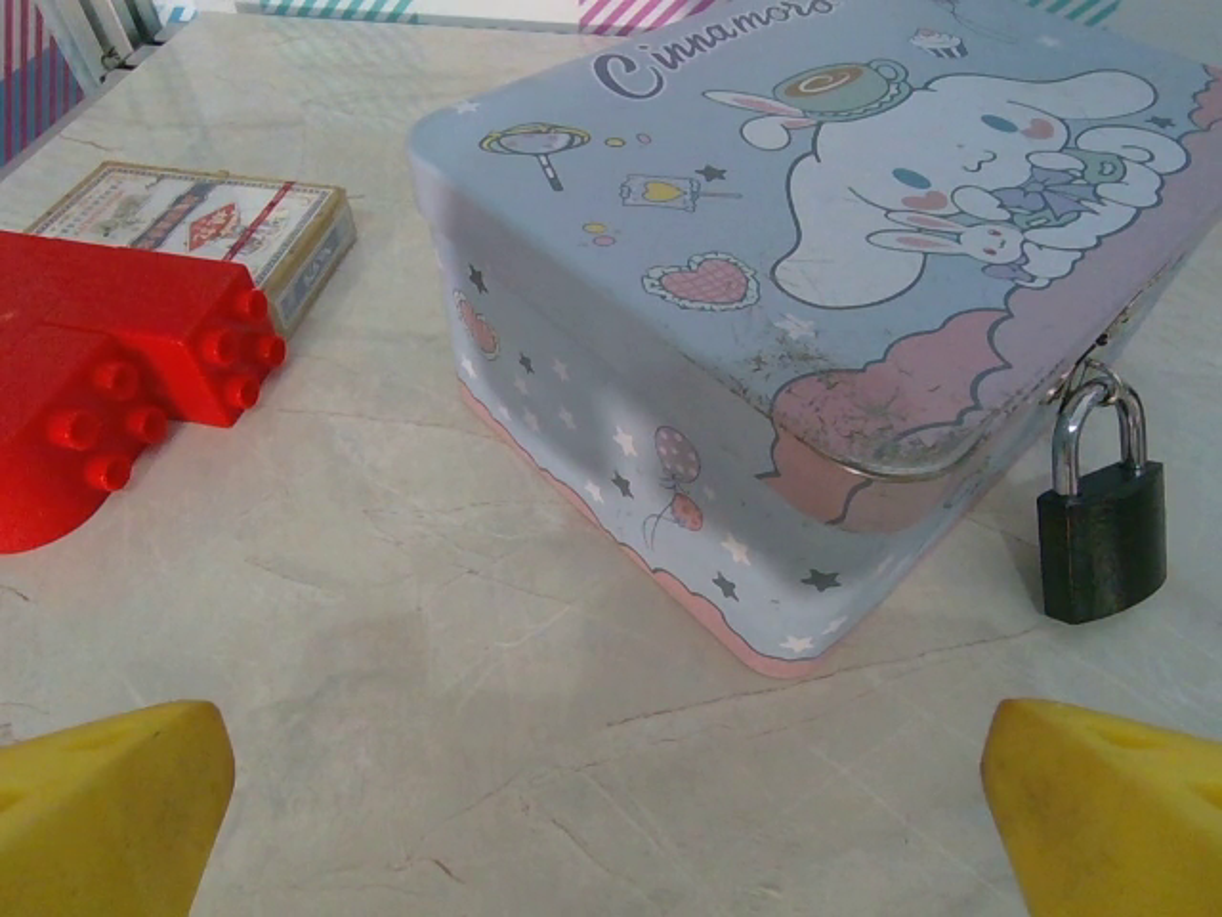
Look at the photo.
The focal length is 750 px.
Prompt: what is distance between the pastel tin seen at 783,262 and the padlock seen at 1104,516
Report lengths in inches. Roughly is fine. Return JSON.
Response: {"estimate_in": 4}

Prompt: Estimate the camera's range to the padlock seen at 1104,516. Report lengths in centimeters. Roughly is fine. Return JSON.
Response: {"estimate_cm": 16}

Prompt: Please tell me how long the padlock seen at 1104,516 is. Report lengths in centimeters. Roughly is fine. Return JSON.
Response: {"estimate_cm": 5}

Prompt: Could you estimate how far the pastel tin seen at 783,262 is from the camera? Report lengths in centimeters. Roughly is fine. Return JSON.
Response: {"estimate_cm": 13}

